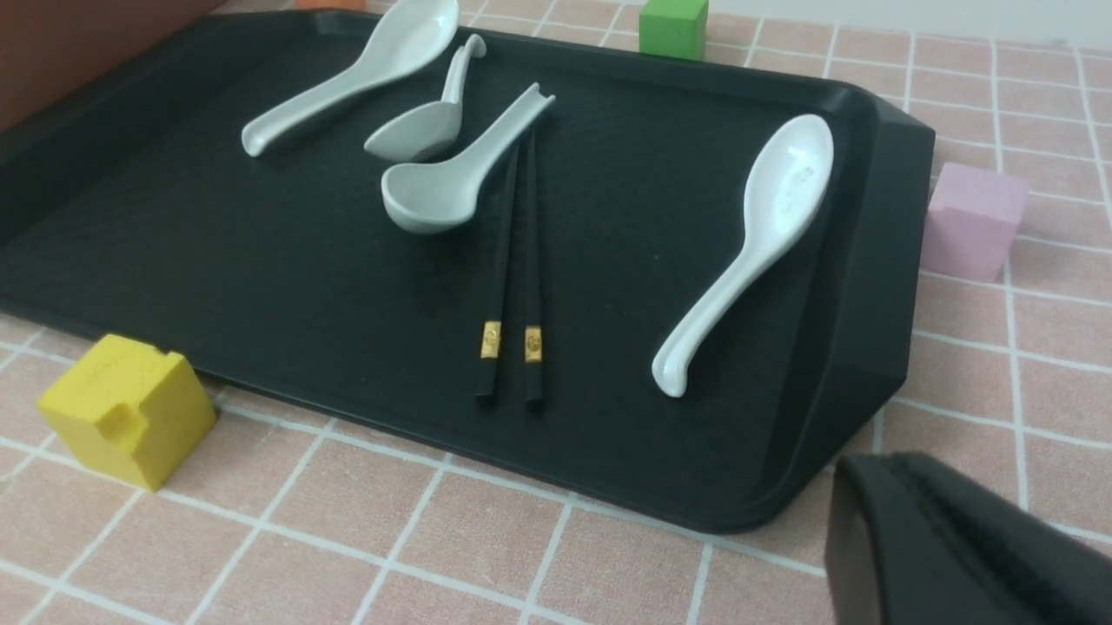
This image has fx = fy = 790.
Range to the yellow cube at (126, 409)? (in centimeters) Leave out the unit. 26.9
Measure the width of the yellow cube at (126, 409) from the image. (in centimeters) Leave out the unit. 5.4
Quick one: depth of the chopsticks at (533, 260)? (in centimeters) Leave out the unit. 36.1
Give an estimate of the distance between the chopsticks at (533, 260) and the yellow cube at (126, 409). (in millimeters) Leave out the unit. 174
